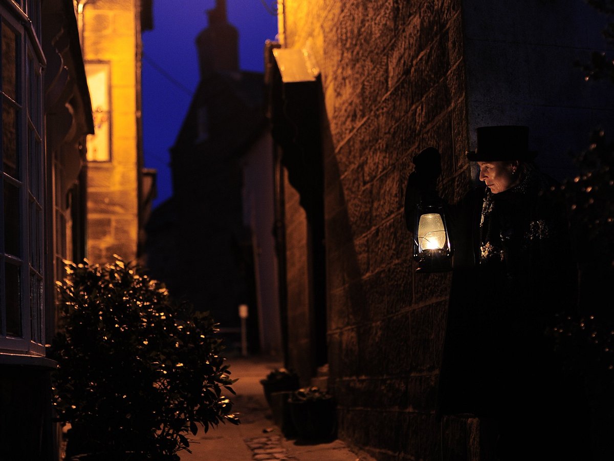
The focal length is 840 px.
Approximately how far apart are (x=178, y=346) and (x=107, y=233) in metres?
8.46

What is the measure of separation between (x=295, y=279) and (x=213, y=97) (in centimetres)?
1921

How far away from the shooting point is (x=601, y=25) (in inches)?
200

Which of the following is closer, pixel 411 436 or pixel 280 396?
pixel 411 436

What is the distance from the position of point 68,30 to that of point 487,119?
10.8ft

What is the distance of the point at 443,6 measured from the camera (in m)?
5.27

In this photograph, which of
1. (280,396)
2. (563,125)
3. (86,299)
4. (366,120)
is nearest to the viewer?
(563,125)

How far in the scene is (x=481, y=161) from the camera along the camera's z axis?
438cm

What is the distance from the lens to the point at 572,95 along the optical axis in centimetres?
494

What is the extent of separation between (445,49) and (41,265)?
111 inches

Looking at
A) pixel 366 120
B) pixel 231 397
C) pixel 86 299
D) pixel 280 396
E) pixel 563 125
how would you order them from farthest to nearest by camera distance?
pixel 231 397
pixel 280 396
pixel 366 120
pixel 86 299
pixel 563 125

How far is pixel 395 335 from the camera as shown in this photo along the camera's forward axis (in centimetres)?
642

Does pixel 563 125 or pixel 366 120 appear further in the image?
pixel 366 120

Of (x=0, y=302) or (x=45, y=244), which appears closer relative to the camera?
(x=0, y=302)

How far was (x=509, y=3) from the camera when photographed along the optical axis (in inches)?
197

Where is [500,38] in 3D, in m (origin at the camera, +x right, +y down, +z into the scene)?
(1.14, -1.13, 4.95)

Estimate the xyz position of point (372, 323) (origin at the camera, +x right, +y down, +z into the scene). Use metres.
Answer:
(0.56, 0.79, 7.14)

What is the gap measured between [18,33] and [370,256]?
3590mm

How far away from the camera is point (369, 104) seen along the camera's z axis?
283 inches

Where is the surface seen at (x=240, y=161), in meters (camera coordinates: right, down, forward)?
(-1.82, -1.88, 22.91)

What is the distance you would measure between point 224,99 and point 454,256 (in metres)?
25.2

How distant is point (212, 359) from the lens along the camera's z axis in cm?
582

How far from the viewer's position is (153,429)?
5676mm
